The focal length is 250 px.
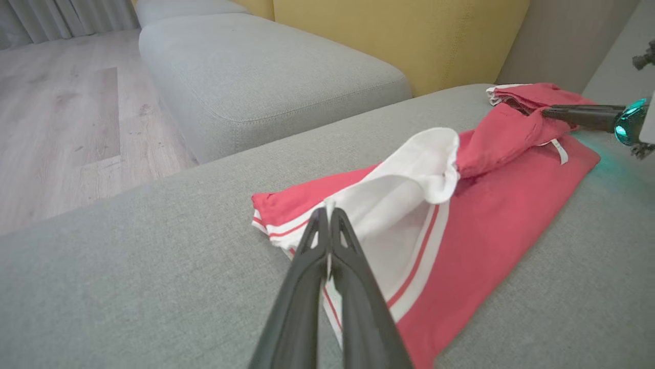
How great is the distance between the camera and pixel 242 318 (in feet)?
0.555

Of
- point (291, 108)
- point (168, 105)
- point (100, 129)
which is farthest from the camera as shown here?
point (100, 129)

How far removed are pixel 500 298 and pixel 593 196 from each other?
0.213 m

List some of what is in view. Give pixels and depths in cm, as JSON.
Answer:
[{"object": "yellow backrest", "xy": [399, 35], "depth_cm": 72.1}]

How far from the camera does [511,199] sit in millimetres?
245

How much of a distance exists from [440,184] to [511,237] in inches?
4.81

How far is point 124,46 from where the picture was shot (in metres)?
2.008

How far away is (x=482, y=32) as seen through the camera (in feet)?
2.011

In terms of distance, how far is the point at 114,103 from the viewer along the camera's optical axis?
123.7 centimetres

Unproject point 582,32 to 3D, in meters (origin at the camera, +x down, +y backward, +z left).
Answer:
(-0.424, -0.602, -0.664)

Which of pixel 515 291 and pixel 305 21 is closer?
pixel 515 291

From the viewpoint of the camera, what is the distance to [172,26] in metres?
0.916

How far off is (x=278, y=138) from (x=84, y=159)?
0.909 metres

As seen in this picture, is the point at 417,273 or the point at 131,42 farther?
the point at 131,42

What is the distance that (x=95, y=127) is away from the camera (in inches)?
41.99

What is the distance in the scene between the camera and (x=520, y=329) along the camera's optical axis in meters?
0.170

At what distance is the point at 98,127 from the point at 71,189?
0.436 m

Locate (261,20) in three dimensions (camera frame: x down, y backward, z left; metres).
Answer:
(-0.737, -1.035, 0.277)
